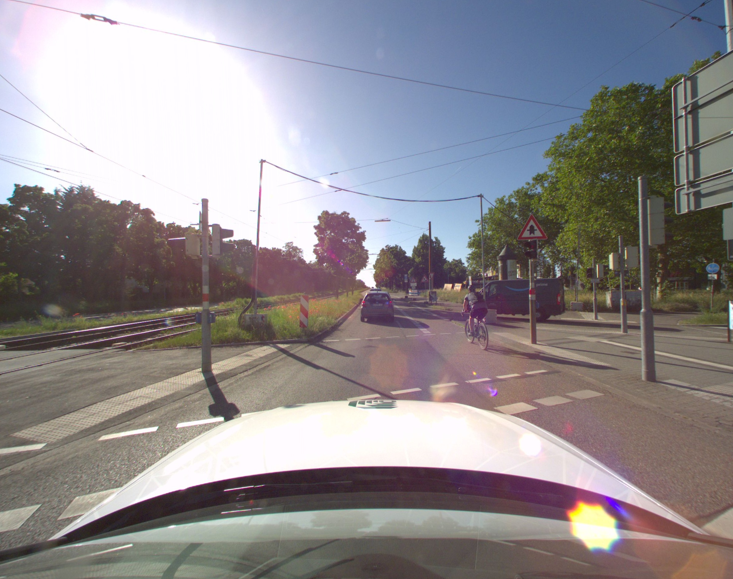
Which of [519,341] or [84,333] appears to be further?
[84,333]

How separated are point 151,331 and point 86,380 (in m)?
8.27

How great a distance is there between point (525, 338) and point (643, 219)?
515cm

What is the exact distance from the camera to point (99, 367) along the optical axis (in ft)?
19.2

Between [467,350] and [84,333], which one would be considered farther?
[84,333]

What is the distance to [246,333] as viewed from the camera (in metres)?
8.86

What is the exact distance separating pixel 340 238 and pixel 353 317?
1333cm

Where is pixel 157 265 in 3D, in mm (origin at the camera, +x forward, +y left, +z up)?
(34671, 24597, 2767)

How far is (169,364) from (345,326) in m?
7.25

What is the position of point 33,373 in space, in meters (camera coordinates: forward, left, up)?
(5.42, 6.11, -1.53)

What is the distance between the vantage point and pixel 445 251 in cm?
6668

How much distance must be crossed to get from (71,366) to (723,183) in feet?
45.6

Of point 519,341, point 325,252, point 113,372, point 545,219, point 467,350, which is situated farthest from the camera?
point 545,219

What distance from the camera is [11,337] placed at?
9.96 meters

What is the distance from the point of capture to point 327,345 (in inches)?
332

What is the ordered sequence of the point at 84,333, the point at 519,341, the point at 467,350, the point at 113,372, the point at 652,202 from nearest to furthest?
the point at 652,202
the point at 113,372
the point at 467,350
the point at 519,341
the point at 84,333

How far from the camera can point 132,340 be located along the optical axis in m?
10.1

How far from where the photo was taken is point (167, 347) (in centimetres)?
775

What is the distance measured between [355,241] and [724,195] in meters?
23.7

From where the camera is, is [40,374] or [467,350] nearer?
[40,374]

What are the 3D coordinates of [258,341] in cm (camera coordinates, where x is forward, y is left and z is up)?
(847, 311, -148)

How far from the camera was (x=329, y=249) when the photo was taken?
2600 centimetres

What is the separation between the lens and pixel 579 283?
814 inches
